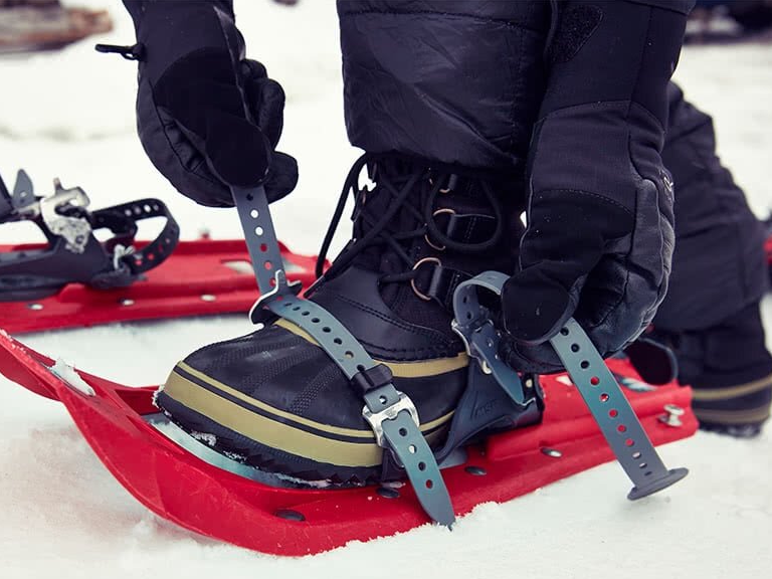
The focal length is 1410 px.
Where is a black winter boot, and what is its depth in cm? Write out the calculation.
Pixel: (385, 318)
Endpoints: (237, 455), (497, 203)
Span in the image = √((497 - 237)² + (455 - 203)²) = 362 px
Physical span ≈ 24.0 cm
Depth = focal length × physical span / span in the image = 1410 × 24.0 / 362 = 93.5 cm
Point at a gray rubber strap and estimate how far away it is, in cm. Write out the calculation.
Pixel: (347, 357)
Endpoints: (232, 188), (455, 519)
Span in the image = √((455 - 232)² + (519 - 188)²) = 399 px
Physical span ≈ 25.6 cm
Depth = focal length × physical span / span in the image = 1410 × 25.6 / 399 = 90.5 cm
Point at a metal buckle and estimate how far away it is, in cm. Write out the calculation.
Pixel: (66, 223)
Endpoints: (54, 178), (80, 252)
Span in the image = √((80 - 54)² + (252 - 178)²) = 78 px
Physical span ≈ 6.7 cm
Depth = focal length × physical span / span in the image = 1410 × 6.7 / 78 = 121.1 cm
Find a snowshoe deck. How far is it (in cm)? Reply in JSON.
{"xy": [316, 511], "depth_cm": 89.0}
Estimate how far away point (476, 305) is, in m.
0.934
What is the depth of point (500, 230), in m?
0.943
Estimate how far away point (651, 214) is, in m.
0.864
